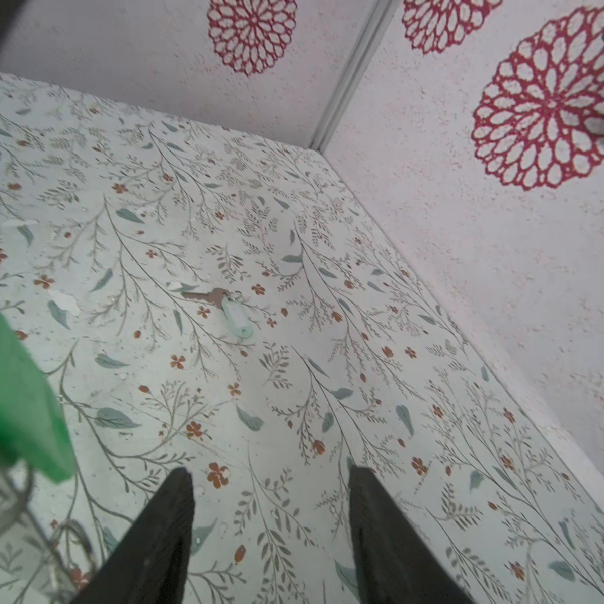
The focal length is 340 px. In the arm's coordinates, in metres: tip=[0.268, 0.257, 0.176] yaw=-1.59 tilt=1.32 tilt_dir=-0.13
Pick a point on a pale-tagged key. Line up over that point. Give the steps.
Pale-tagged key: pixel (216, 294)
Spot straight below the gripper: (161, 592)
Gap right in the image ≈ 0.006 m
Gap up in the image ≈ 0.232 m
Image right, in the arm's axes = (cos(yaw), sin(yaw)) = (cos(-1.59), sin(-1.59)) = (-0.019, -1.000)
Image up, in the arm's axes = (-sin(yaw), cos(yaw)) = (1.000, -0.019)
Move = gap right × image right + gap up × image up = 0.006 × (-0.019, -1.000) + 0.232 × (1.000, -0.019) = (0.232, -0.010) m
New position = tip + move = (0.268, 0.257) + (0.232, -0.010) = (0.500, 0.247) m
Distance to move = √(0.232² + (-0.010)²) = 0.232 m
Lined up before the move (within 0.02 m)? 0.232 ≥ 0.02, so no
